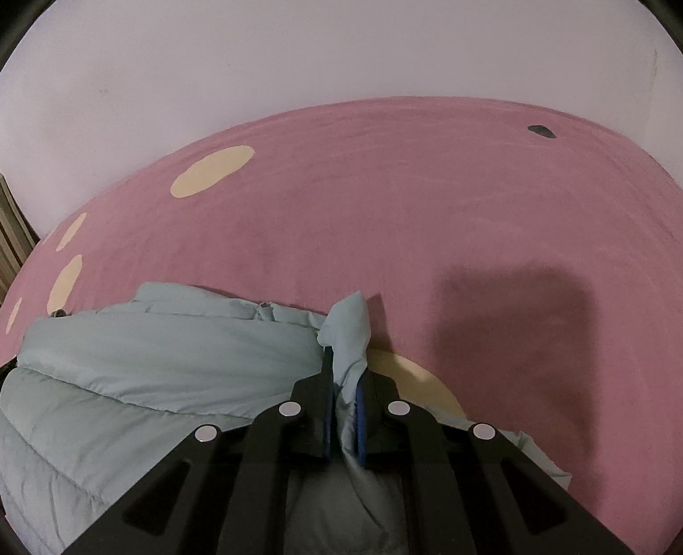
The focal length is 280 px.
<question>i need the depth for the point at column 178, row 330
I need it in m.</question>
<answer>0.134</answer>
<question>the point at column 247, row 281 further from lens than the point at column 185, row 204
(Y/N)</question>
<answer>N</answer>
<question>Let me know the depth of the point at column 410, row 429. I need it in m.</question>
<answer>0.063</answer>
